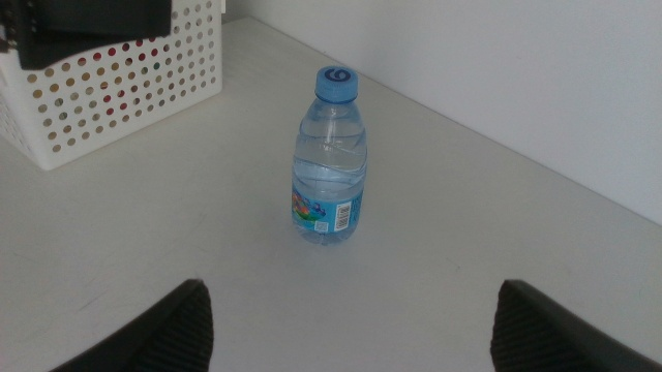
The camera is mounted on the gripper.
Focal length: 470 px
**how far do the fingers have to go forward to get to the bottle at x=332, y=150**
Approximately 25.3 centimeters.

